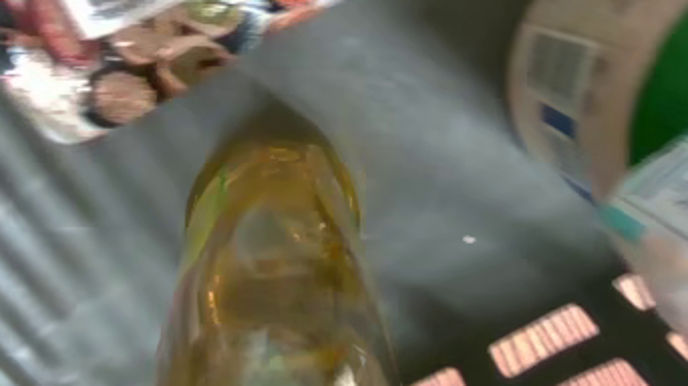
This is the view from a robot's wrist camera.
[request] In three-dimensional space, how far apart are the spot at pixel <602, 157> and the spot at pixel <463, 326>? Use a full sentence.
[reply] As the crow flies, the spot at pixel <602, 157> to the spot at pixel <463, 326> is 8.0 centimeters.
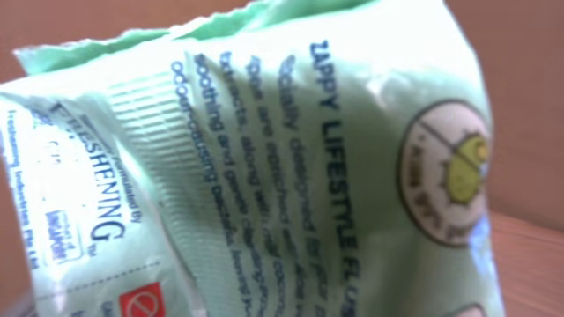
[request] In three-dimensional space, how far apart are the spot at pixel <512, 96> and the spot at pixel <534, 130>? Use a full sentence.
[reply] As the crow flies, the spot at pixel <512, 96> to the spot at pixel <534, 130> is 7.2 centimeters.
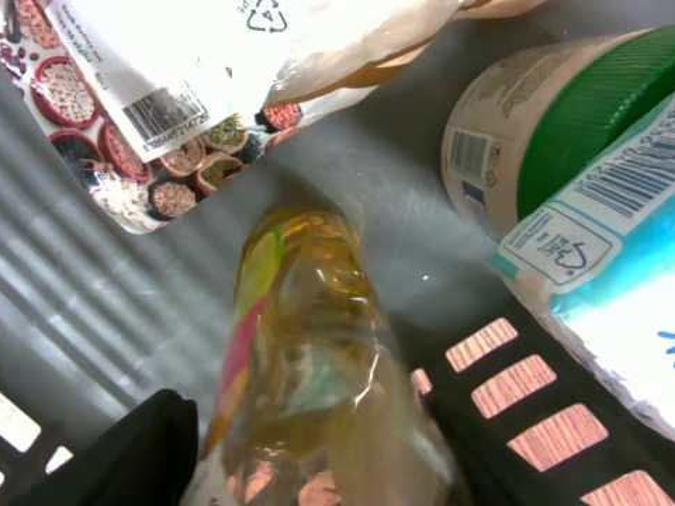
[request] In three-dimensional space, how far apart are the spot at pixel <148, 318> and the spot at pixel <625, 450>? Use a full sentence.
[reply] As the crow flies, the spot at pixel <148, 318> to the spot at pixel <625, 450> is 16.4 centimeters.
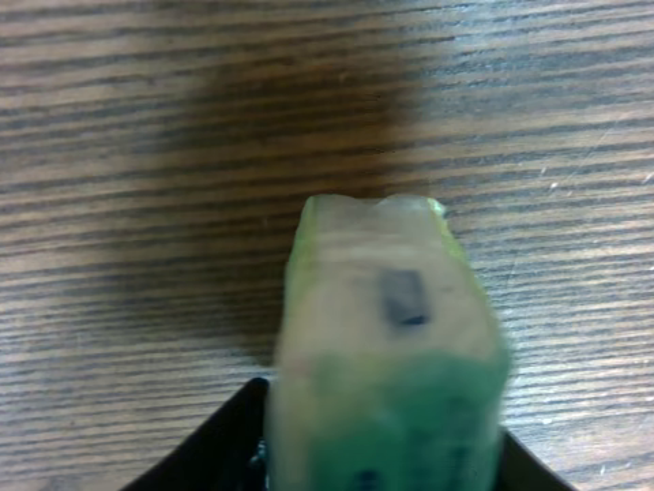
[request] In three-dimensional space, how far apart are the spot at pixel <22, 135> and the spot at pixel <581, 389>? Use a full sentence.
[reply] As the crow flies, the spot at pixel <22, 135> to the spot at pixel <581, 389> is 13.5 centimeters.
